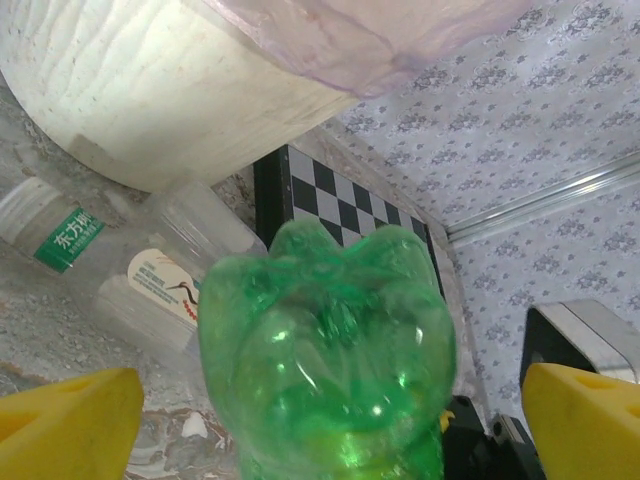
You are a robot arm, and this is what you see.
Input: Robot, how far forward along the gripper's pointing direction is the white cap located at 34,194 from your fingertips? (in inches) Tell me briefly.
Output: 5.6 inches in the pointing direction.
Input: Could you work out how far sideways the hand must move to line up with the tall cream-white round bin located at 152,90? (in inches) Tell me briefly.
Output: 4.2 inches left, more or less.
Input: How far does the arm still need to advance before the fingertips are even with the tall cream-white round bin? (in inches) Tell me briefly.
Output: 7.0 inches ahead.
